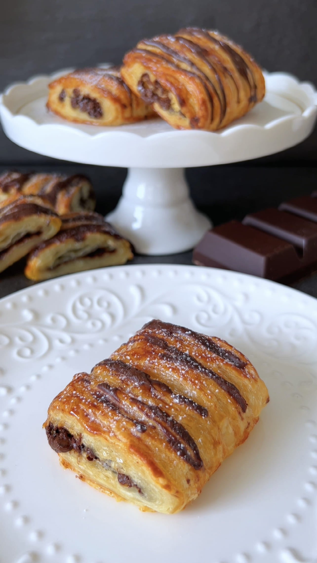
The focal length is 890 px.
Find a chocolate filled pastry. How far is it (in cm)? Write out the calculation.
Position in the image: (157, 416)
Edge pixels: (61, 460), (254, 370)
Apparent size = sqrt((254 - 61)^2 + (460 - 370)^2) = 213 px
Actual size: about 9.0 cm
Distance = focal length * actual size / apparent size = 890 * 9.0 / 213 = 37.6 cm
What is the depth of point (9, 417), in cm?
40.7
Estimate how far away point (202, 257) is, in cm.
53.7
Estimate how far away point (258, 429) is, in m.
0.401
